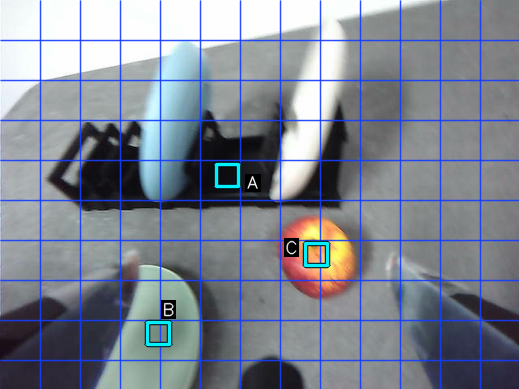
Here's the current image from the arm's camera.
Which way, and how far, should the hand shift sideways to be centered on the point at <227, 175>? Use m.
Left by 0.053 m.
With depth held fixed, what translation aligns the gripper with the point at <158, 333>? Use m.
Left by 0.116 m, then down by 0.215 m.
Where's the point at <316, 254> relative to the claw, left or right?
Right.
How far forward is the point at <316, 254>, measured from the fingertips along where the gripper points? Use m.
Around 0.168 m.
